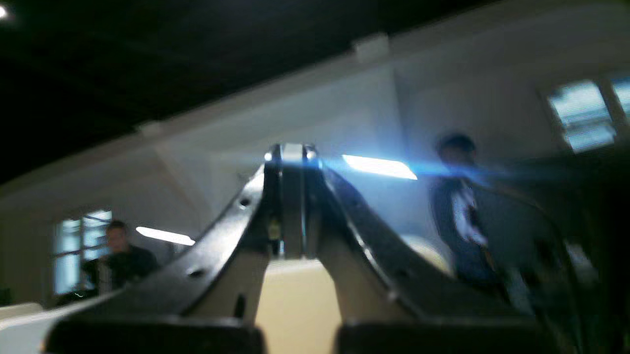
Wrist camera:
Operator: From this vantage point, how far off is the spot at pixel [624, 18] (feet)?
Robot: 5.6ft.
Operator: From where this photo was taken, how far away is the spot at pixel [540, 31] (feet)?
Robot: 5.9ft.
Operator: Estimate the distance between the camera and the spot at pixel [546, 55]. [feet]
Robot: 5.9ft.
